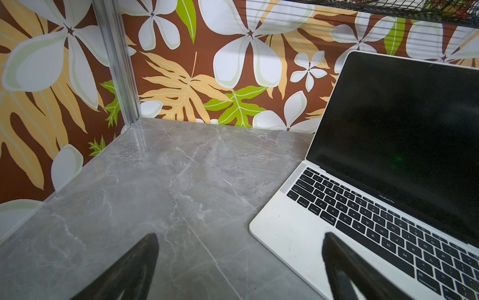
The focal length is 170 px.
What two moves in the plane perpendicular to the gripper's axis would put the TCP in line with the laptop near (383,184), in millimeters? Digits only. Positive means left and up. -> [-257, -100]
